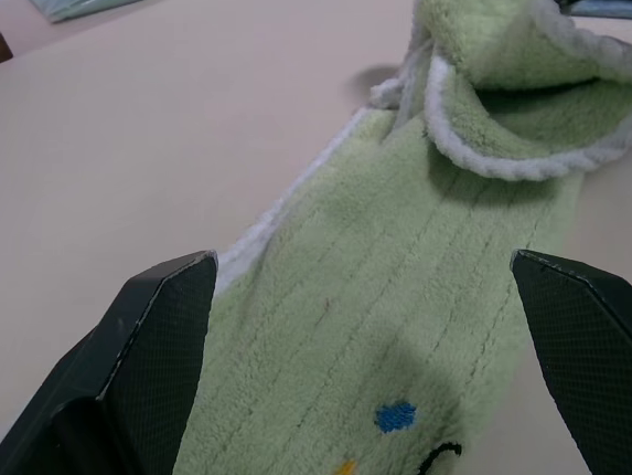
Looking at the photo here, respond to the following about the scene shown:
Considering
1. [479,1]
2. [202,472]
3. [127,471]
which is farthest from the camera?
[479,1]

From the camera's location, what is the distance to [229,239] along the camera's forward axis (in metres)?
0.172

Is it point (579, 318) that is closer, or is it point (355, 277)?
point (579, 318)

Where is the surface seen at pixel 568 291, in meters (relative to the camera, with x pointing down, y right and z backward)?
(0.010, 0.046, -0.078)

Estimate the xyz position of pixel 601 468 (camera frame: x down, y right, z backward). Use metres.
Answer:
(0.037, 0.046, -0.069)

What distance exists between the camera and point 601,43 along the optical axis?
0.491 ft

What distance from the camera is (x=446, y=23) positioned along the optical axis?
0.659 ft

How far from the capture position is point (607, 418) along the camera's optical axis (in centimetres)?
6.8

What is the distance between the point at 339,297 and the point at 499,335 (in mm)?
51

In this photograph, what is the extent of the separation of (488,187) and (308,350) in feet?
0.324

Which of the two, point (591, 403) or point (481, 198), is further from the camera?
point (481, 198)

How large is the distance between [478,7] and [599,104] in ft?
0.256

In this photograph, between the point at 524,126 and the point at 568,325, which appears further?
the point at 524,126

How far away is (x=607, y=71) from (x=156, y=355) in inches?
6.88

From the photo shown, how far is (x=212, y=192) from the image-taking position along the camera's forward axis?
197 mm

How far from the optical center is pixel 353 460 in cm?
11.0

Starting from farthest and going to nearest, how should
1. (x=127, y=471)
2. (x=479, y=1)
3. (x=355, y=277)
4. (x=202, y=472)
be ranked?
(x=479, y=1) → (x=355, y=277) → (x=202, y=472) → (x=127, y=471)

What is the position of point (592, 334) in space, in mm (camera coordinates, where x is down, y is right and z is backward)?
(16, 46, -71)

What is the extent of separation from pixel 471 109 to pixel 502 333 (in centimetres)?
9.5

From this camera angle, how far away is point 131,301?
0.230 ft

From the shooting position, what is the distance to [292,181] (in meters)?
0.196

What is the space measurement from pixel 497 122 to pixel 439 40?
0.052 m

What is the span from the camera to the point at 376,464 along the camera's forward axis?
0.109 m
